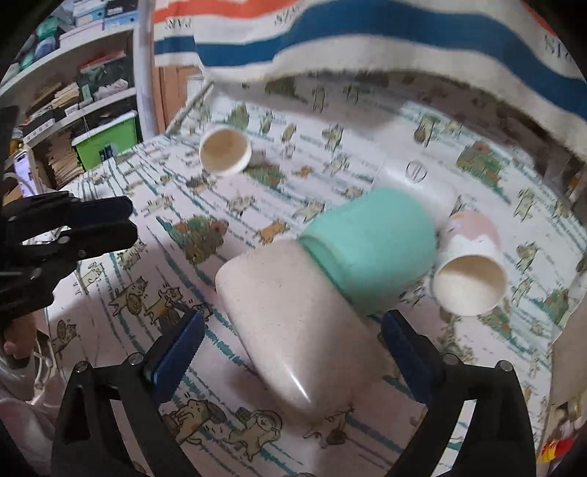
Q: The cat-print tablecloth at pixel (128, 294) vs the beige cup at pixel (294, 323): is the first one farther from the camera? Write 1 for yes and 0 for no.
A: 1
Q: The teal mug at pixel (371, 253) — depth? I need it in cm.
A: ~13.0 centimeters
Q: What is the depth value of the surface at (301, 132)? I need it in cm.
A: ~39.3 centimeters
